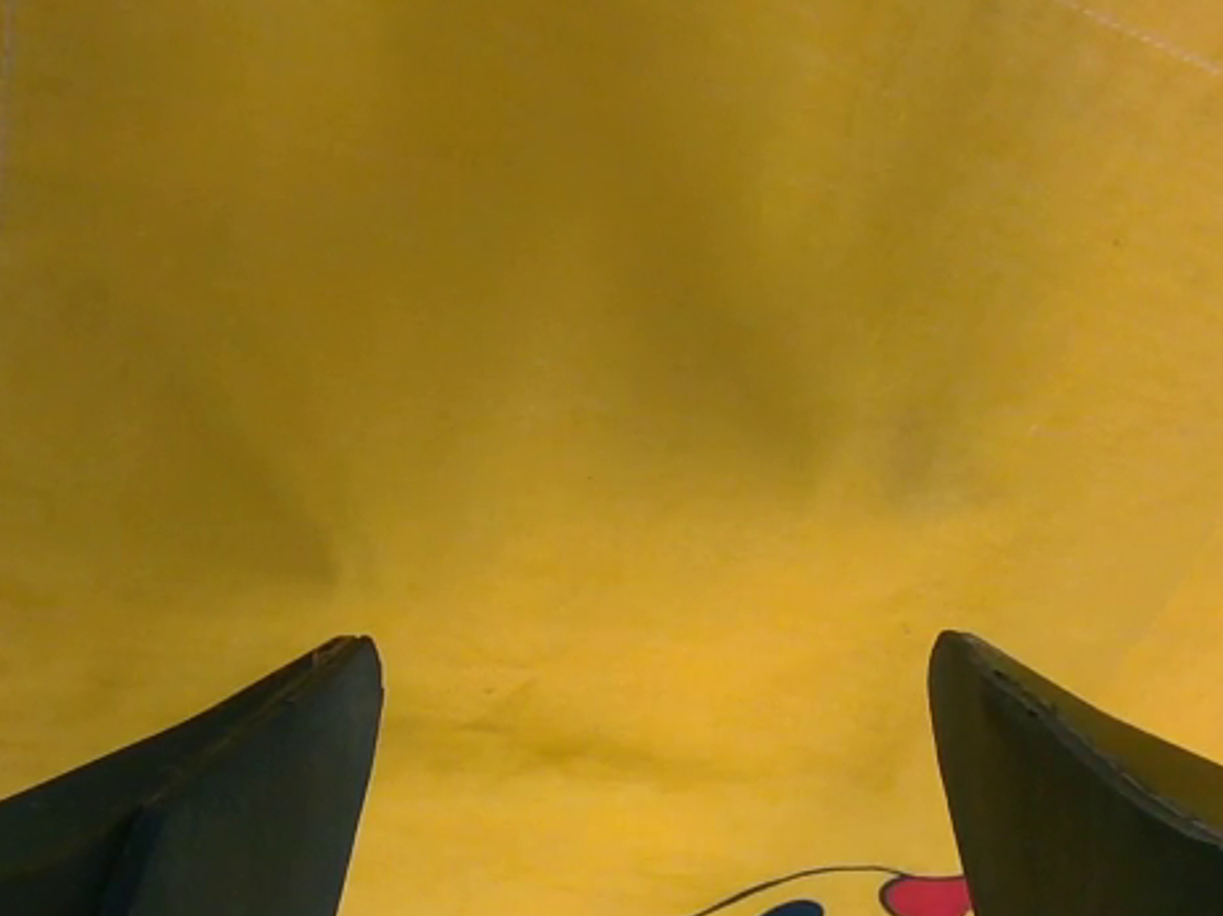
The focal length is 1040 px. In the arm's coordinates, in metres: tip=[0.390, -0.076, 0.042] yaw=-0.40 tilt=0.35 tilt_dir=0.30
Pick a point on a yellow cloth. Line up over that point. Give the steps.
Yellow cloth: at (644, 303)
Where the gripper would land: (615, 565)
Error right in the image ≈ 0.005 m
Error up in the image ≈ 0.045 m
Image right, in the arm's axes = (cos(yaw), sin(yaw)) = (cos(-0.40), sin(-0.40)) = (0.921, -0.389)
Image up, in the arm's axes = (-sin(yaw), cos(yaw)) = (0.389, 0.921)
Move = error right * image right + error up * image up = 0.005 * (0.921, -0.389) + 0.045 * (0.389, 0.921) = (0.022, 0.040) m
New position = tip + move = (0.390, -0.076) + (0.022, 0.040) = (0.412, -0.036) m
Distance to move = sqrt(0.022^2 + 0.040^2) = 0.046 m
Lined up to begin with (within 0.02 m)? 0.046 >= 0.02, so no
